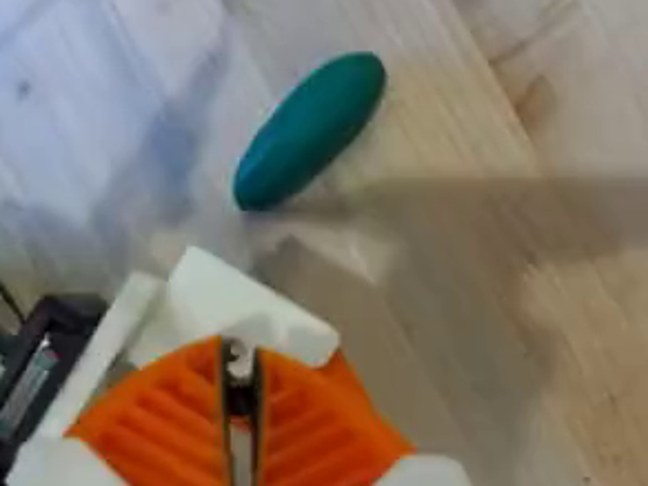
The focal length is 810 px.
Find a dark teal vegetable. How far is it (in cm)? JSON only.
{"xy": [322, 114], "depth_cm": 35.9}
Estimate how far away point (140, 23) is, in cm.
39.8
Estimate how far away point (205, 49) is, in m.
0.39
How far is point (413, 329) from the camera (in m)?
0.39
